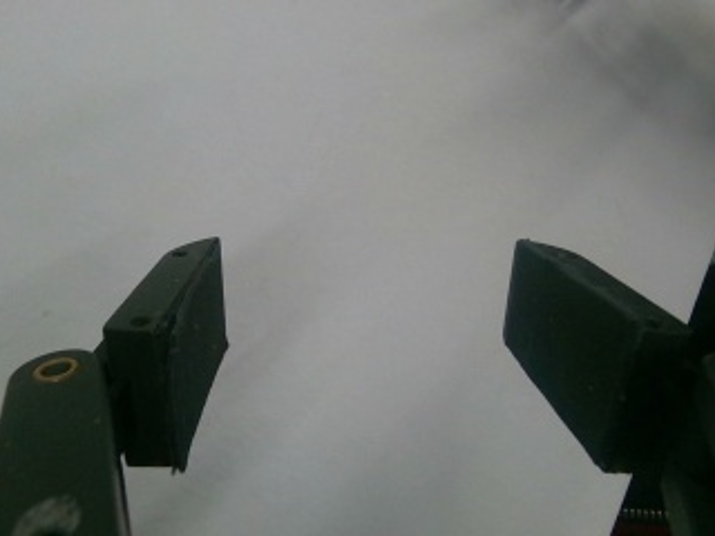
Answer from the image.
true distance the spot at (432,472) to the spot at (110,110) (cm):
17
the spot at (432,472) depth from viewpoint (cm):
16
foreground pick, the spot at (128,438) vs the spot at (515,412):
spot at (128,438)
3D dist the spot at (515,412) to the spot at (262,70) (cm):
17
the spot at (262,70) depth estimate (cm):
21
